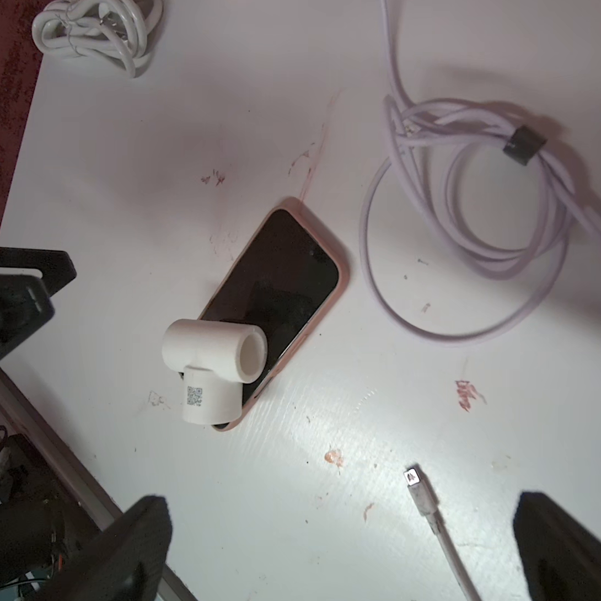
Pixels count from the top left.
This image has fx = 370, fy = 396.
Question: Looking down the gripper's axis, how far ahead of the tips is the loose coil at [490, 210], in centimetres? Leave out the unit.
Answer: 14.0

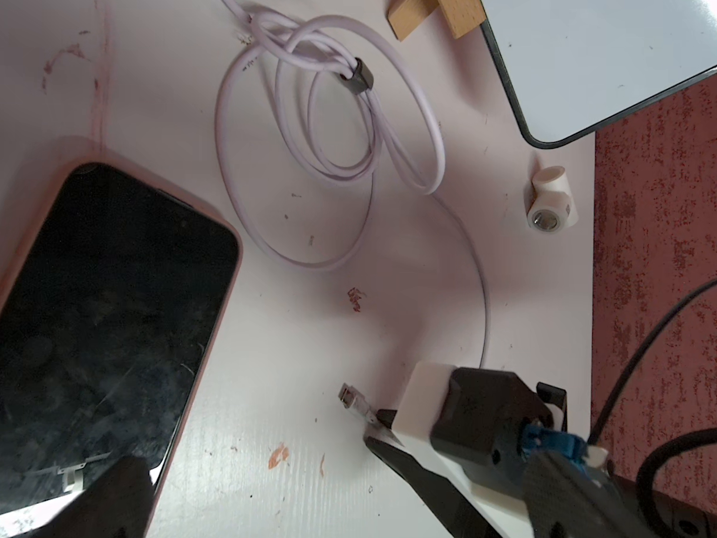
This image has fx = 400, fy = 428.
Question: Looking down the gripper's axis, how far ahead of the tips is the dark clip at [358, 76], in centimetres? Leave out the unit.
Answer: 17.9

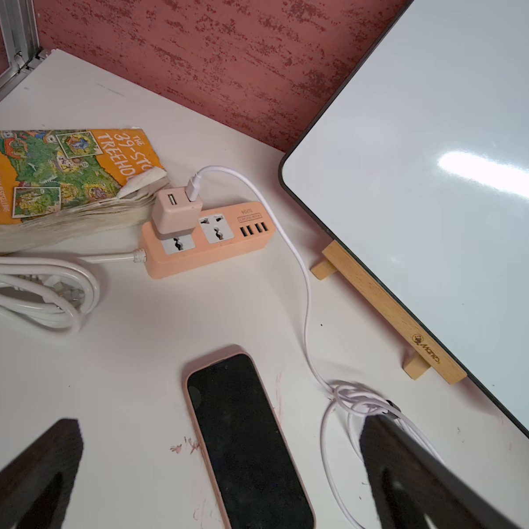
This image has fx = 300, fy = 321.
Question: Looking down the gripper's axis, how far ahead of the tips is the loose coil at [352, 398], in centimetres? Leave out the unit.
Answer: 16.2

